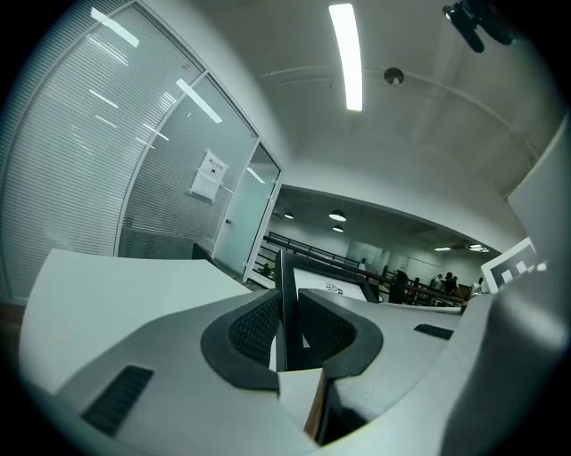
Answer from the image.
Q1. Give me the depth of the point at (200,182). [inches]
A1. 51.3 in

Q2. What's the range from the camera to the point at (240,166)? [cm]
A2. 174.6 cm

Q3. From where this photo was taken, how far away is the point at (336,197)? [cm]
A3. 257.3 cm

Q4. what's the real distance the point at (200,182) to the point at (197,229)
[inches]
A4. 22.0 in

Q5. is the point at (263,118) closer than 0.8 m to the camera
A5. No

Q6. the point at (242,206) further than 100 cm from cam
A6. Yes

